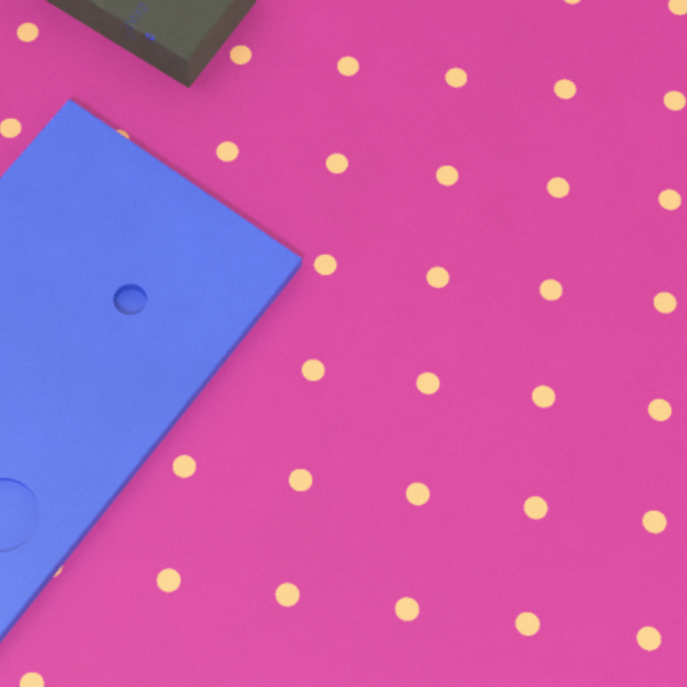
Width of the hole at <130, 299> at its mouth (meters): 0.012
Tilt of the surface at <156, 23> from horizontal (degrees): 0
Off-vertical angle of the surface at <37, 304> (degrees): 90
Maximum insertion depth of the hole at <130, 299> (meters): 0.006
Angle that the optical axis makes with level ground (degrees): 70
